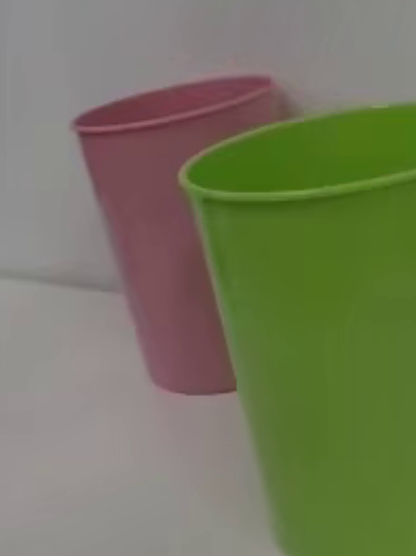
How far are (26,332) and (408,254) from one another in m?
0.584

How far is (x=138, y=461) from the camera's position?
58.8 centimetres

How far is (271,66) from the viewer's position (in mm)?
645

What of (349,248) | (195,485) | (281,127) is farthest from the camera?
(195,485)

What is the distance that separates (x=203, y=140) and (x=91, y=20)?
0.845ft

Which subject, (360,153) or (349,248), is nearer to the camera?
(349,248)

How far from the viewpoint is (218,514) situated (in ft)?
1.686

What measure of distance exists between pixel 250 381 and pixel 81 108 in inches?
18.58

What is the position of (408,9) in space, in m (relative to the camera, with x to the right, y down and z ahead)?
(0.132, -0.176, 0.549)

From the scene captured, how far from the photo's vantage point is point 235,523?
0.502 meters

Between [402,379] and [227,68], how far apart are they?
384mm

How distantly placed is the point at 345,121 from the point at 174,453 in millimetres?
260

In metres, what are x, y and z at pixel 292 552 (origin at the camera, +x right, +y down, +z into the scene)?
(0.047, 0.152, 0.450)

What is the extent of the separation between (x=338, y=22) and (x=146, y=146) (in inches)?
6.45

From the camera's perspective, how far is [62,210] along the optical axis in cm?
90.3

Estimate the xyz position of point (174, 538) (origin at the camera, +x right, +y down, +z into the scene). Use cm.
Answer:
(-2.1, 15.9, 50.2)

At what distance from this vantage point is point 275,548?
0.471 metres

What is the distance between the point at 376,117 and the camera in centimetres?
47.4

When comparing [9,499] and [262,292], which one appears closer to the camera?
[262,292]

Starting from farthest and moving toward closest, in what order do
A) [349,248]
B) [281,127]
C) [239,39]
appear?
[239,39] → [281,127] → [349,248]

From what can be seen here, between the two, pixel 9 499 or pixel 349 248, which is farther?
pixel 9 499

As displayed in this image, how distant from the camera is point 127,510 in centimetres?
53.8

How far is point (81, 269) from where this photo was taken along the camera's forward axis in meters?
0.928
